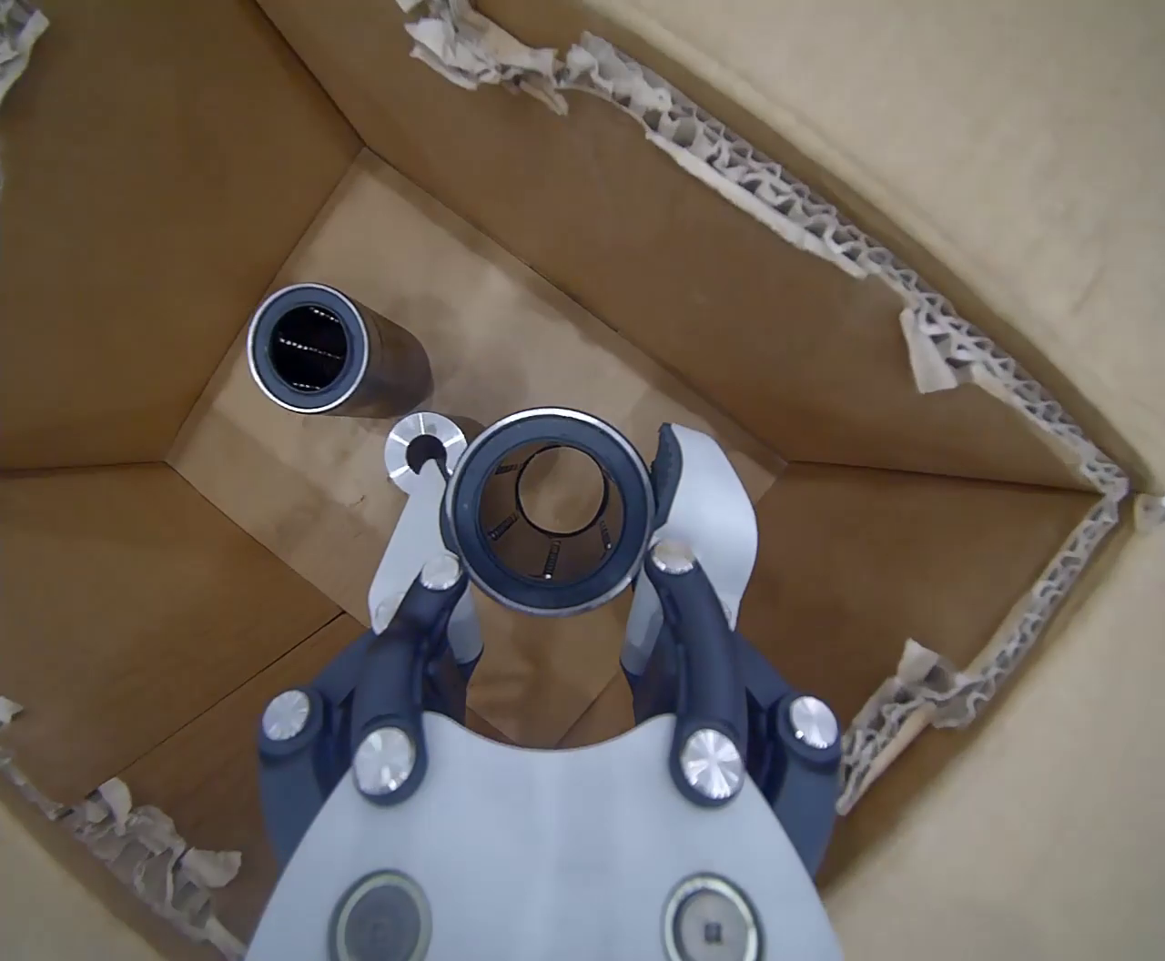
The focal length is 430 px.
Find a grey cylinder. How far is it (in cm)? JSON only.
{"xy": [321, 351], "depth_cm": 19.1}
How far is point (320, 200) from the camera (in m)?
0.228
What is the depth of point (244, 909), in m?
0.109
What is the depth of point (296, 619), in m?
0.217
